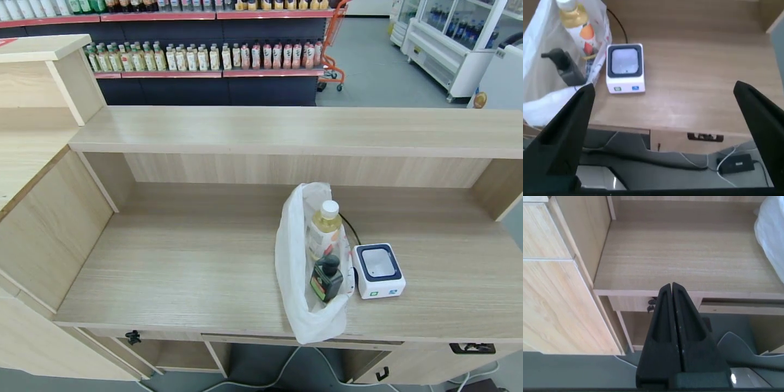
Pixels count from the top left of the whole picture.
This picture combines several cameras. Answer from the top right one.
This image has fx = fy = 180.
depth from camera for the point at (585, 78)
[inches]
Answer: 18.9 inches
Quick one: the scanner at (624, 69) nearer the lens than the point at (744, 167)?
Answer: yep
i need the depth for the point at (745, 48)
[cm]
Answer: 55.2 centimetres
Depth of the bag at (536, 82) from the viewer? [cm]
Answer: 40.8 centimetres
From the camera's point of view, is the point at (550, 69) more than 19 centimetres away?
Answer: yep
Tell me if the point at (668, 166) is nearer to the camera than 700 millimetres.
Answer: nope
